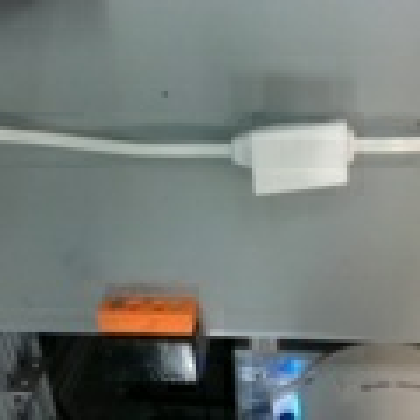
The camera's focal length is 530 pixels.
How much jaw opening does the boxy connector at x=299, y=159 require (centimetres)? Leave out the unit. 3.1
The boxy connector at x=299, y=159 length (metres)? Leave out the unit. 0.055
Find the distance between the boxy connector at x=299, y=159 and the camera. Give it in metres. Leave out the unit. 0.242
